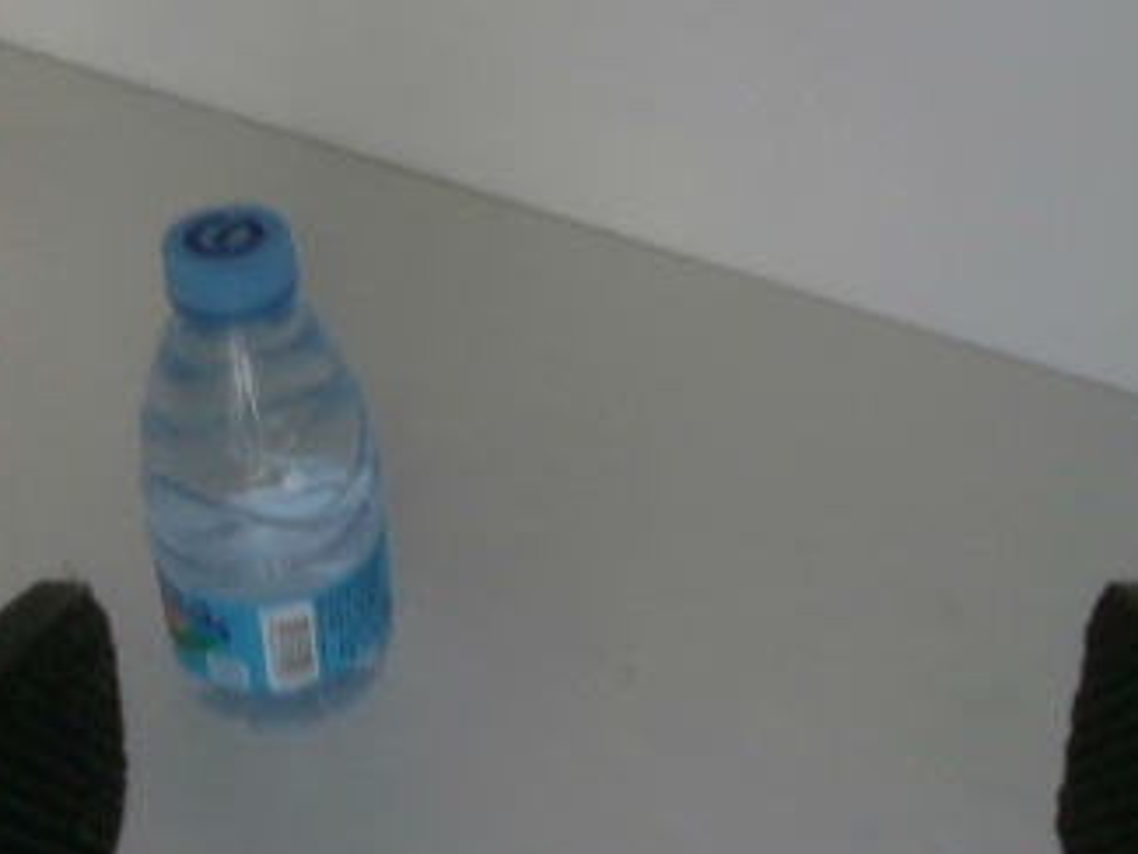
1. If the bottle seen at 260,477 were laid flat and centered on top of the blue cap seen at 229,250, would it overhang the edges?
yes
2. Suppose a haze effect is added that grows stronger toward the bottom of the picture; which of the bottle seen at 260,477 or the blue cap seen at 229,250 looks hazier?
the bottle
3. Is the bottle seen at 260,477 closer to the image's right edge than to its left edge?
no
